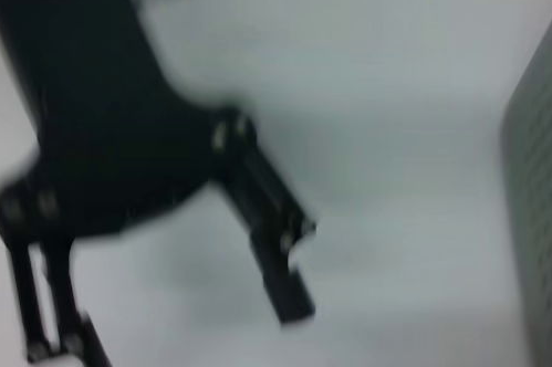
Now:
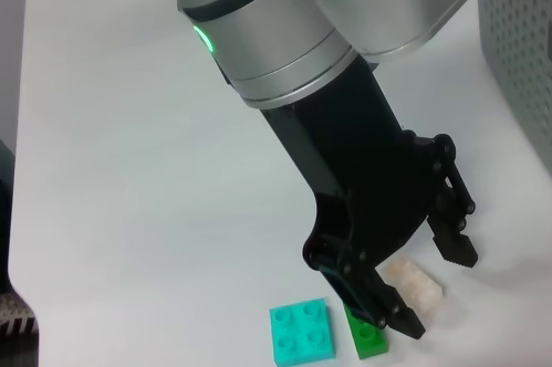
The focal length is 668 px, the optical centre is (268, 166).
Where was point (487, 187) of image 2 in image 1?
[469, 290]
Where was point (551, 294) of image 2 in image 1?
out of view
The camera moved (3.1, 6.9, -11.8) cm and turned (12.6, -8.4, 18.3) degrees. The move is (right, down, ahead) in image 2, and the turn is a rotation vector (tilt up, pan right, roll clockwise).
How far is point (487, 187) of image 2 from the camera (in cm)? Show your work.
In image 1: (469, 290)
Lens distortion: small
Corrected for the turn = (469, 290) rotated by (-12.6, 8.4, -18.3) degrees = (654, 365)
Shift in y = 365 - 187 = 178 px
Pixels from centre = 365 - 166 = 199 px
Depth = (focal length * move down - pixels from centre * move ahead) / shift = (668 * 6.9 - 199 * (-11.8)) / 178 = (4609.2 - (-2348.2)) / 178 = 6957.4 / 178 = 39.1 cm
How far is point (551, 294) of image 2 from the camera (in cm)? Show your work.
In image 1: out of view, so can't triangulate
Depth ≈ 34.3 cm
